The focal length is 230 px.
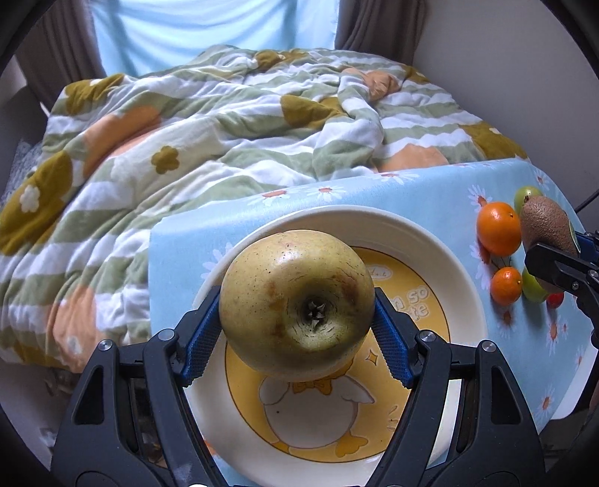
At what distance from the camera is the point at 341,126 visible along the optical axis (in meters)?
0.437

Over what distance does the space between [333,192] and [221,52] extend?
3.154 feet

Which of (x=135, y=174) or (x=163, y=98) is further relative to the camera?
(x=163, y=98)

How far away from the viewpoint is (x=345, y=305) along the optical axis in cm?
7.8

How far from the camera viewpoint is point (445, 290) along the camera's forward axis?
0.472ft

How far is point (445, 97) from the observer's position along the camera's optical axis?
658 millimetres

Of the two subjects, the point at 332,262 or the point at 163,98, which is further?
the point at 163,98

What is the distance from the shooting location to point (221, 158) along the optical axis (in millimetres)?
472

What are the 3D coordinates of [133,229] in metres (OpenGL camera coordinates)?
(-0.330, 0.000, -0.380)

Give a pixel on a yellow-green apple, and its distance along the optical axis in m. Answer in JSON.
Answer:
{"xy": [298, 304], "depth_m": 0.073}

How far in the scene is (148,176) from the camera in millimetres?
416

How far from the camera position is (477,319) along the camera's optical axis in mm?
117

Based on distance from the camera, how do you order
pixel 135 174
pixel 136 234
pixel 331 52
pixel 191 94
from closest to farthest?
pixel 136 234
pixel 135 174
pixel 191 94
pixel 331 52

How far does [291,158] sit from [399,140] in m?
0.297

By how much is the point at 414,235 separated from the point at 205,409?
0.571 ft

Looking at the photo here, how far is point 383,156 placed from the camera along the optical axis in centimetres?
48.8

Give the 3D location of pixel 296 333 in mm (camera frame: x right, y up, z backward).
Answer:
(0, -34, -71)

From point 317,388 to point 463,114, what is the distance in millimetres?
907

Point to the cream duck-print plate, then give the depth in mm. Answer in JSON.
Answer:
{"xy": [431, 240], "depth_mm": 145}
